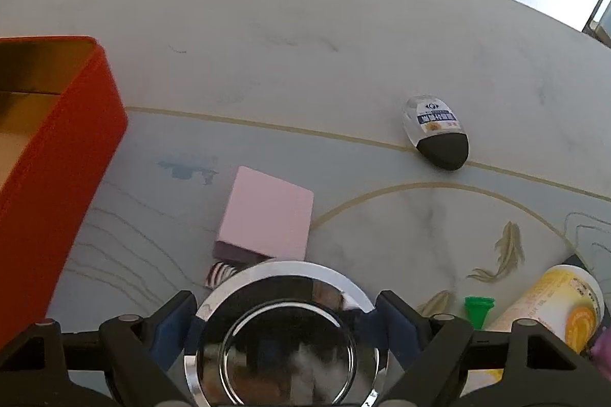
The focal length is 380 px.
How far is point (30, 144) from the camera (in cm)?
14.0
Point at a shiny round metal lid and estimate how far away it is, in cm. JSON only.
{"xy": [287, 350], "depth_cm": 11.7}
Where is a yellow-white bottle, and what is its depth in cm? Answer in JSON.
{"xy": [551, 300], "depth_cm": 14.0}
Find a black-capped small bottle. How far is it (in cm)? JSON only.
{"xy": [435, 131], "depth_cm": 21.8}
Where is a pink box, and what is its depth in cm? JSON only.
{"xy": [267, 217], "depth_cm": 18.1}
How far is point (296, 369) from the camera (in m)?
0.12
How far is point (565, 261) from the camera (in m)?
0.20
